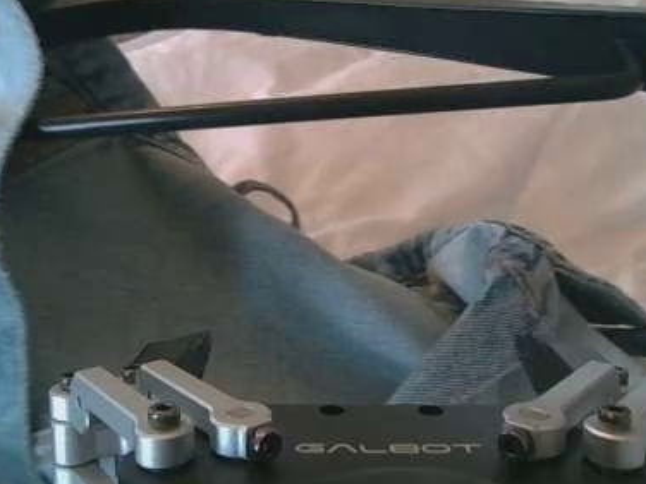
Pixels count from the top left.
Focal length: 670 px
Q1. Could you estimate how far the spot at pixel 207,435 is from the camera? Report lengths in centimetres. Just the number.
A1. 13.1

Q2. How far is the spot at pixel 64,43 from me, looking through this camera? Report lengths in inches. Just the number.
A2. 11.7

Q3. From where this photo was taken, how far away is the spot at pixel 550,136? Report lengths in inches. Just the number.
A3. 20.7

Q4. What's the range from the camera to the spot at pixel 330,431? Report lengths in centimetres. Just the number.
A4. 13.2

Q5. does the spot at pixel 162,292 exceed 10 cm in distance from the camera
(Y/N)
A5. Y

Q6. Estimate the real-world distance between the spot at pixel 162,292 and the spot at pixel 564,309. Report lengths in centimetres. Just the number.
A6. 16.9

